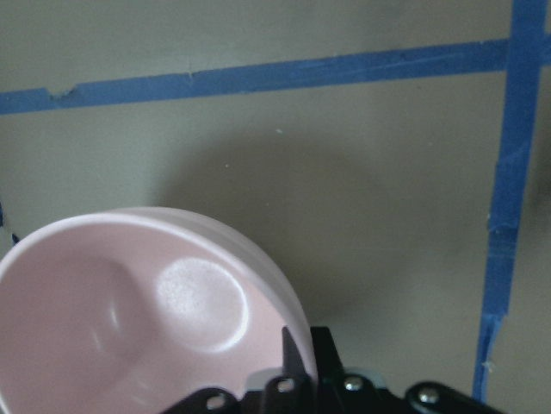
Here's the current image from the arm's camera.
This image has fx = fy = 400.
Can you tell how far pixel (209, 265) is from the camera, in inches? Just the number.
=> 6.8
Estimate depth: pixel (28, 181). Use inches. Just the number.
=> 7.8
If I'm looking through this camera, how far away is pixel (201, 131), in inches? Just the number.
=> 6.5
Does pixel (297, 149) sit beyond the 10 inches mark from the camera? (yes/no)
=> no
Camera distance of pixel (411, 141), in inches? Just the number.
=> 5.7
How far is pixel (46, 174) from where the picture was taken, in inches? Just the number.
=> 7.6
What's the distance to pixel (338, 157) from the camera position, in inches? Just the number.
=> 6.0
